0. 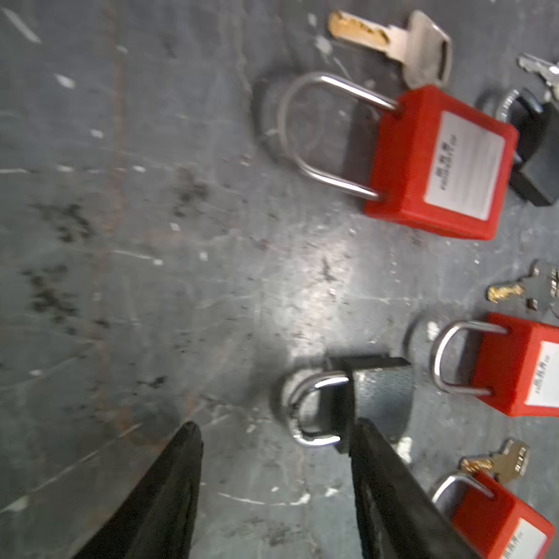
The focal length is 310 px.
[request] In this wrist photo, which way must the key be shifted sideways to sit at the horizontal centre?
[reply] left
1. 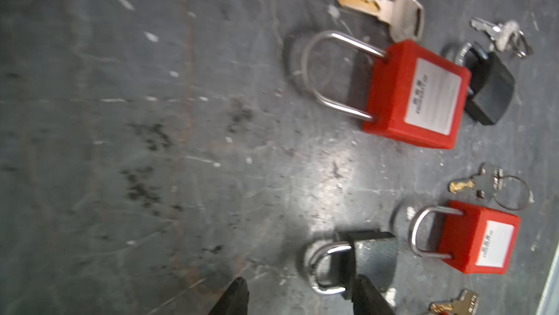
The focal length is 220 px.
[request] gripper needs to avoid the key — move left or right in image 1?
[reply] left
